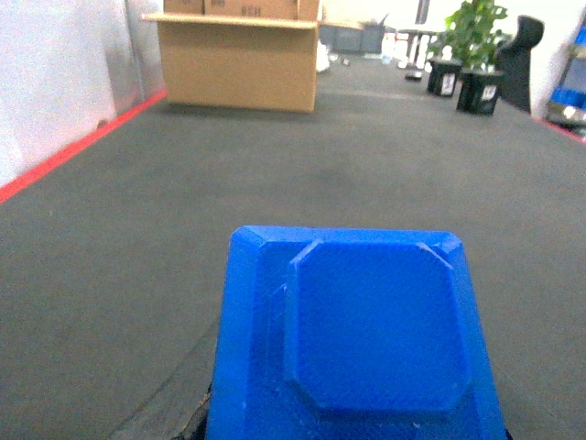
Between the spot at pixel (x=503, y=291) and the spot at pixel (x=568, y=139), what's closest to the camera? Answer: the spot at pixel (x=503, y=291)
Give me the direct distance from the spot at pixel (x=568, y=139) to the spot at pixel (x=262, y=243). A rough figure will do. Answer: 129cm
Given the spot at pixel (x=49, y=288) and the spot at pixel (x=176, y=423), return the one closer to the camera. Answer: the spot at pixel (x=176, y=423)
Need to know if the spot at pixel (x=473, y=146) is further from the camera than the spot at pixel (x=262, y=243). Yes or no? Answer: yes
